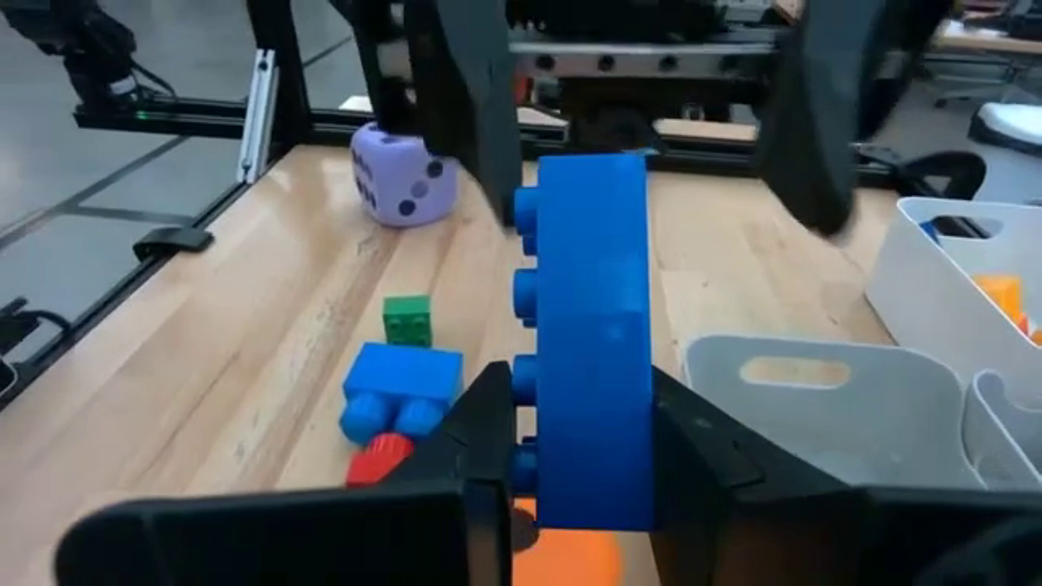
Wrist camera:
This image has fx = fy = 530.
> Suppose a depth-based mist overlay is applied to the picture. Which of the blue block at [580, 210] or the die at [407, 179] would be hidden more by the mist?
the die
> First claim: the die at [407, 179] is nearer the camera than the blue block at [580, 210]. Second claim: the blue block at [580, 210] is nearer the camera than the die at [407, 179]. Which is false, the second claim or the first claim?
the first claim
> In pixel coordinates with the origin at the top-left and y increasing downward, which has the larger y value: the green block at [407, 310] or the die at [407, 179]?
the green block
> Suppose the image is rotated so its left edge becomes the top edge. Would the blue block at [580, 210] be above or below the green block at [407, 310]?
below
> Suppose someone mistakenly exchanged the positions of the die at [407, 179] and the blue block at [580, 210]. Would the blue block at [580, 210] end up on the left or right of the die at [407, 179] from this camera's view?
left
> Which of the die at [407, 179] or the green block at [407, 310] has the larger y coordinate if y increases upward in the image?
the die
